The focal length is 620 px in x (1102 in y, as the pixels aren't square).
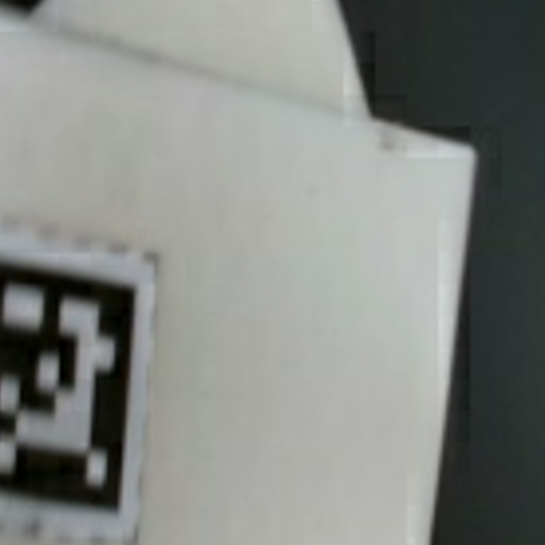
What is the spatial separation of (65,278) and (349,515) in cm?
5.0

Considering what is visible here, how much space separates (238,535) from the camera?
0.099 m

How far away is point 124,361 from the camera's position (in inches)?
3.67

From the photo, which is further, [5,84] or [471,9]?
[471,9]

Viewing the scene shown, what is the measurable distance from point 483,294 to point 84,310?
0.742 ft

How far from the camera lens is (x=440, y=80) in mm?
267

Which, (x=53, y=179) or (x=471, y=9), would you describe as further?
(x=471, y=9)

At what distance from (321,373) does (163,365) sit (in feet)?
0.082

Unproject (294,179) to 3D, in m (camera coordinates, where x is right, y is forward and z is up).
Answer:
(0.003, 0.095, 0.008)

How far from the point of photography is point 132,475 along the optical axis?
0.095m

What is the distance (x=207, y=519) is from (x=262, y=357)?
17mm

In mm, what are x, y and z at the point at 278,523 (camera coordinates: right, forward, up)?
(1, 101, -23)

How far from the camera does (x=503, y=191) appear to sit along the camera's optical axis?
0.278 m

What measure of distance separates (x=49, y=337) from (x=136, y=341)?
1.2 cm

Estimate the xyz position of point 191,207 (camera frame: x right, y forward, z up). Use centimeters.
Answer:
(-1.2, 9.2, 0.5)

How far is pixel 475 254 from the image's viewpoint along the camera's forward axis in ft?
0.912

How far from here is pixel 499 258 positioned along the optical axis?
0.921 feet

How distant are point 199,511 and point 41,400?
1.00 inches

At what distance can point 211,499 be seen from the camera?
98 mm

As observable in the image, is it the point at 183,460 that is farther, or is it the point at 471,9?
the point at 471,9

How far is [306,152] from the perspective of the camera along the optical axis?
3.74 inches
